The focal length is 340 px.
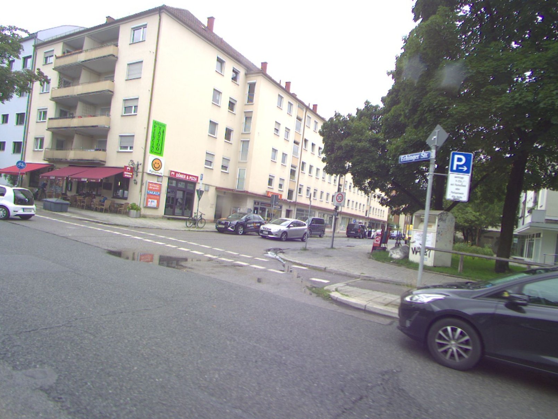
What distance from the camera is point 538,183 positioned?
17.9 meters

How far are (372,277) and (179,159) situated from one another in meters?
21.8

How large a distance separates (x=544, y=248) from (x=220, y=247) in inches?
833

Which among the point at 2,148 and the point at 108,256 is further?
the point at 2,148

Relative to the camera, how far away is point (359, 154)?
1544cm

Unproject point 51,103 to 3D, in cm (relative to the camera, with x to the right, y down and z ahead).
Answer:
(-2161, -969, 3419)

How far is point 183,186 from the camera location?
28897mm

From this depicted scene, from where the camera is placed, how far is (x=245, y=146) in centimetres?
3417

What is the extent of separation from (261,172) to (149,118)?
12006 mm

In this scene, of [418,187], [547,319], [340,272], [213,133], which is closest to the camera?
[547,319]

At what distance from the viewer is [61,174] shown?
2846cm

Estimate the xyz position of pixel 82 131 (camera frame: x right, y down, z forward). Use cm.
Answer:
(-1709, -649, 3107)

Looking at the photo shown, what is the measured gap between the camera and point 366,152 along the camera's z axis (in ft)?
51.7

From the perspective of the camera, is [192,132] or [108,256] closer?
[108,256]

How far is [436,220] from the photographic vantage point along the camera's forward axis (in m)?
13.4

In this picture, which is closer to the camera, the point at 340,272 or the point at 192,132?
the point at 340,272

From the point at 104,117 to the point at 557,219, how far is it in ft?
110

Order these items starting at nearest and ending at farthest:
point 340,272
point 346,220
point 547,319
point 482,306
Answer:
1. point 547,319
2. point 482,306
3. point 340,272
4. point 346,220

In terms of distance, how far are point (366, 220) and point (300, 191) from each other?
91.0ft

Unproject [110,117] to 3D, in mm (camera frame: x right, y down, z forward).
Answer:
(-13551, -7063, 28612)

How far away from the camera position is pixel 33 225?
581 inches

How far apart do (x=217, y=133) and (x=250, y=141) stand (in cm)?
333

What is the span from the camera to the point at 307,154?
42.7 metres
